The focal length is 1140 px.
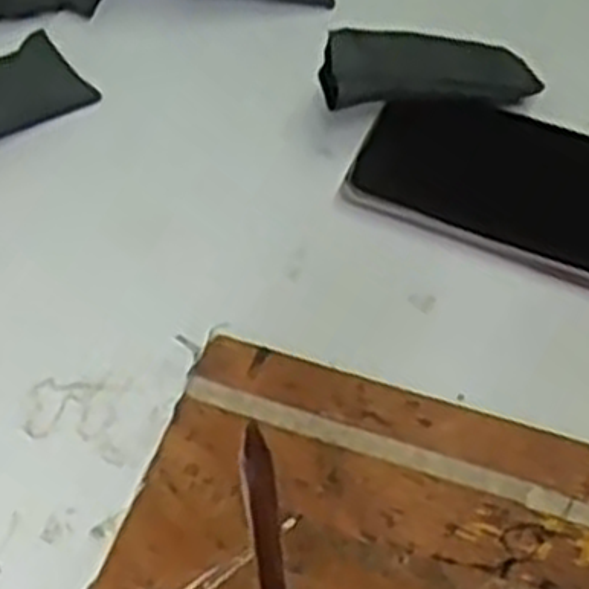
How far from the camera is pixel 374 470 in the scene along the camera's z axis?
0.416 m

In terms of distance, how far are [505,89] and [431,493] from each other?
209 millimetres

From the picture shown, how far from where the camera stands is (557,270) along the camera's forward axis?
1.563ft

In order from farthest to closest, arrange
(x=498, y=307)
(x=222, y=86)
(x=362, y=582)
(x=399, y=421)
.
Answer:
(x=222, y=86) → (x=498, y=307) → (x=399, y=421) → (x=362, y=582)

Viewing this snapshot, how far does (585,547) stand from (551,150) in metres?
0.196

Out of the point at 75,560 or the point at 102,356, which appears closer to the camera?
the point at 75,560

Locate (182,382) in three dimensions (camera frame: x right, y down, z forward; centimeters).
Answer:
(-4.4, 3.5, 44.9)

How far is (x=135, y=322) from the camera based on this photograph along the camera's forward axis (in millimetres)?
471

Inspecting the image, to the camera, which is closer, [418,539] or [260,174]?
[418,539]

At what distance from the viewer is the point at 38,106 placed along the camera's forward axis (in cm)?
52.9

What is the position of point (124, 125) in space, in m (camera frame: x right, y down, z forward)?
(-0.076, -0.075, 0.531)

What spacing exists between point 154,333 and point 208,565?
11.1cm

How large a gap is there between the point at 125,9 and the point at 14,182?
0.352 ft

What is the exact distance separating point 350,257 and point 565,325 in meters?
0.095

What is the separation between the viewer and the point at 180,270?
0.492 meters

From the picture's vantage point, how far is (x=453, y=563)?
39.3cm

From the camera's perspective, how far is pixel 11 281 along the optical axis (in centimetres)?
48.4

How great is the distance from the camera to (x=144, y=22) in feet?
1.827

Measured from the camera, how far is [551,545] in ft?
1.301

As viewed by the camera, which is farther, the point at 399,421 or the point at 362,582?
the point at 399,421

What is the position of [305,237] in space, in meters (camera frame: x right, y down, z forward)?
(0.005, -0.024, 0.495)

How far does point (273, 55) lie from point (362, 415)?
0.661 feet

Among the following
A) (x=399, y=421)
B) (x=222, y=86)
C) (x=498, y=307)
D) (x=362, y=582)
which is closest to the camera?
(x=362, y=582)
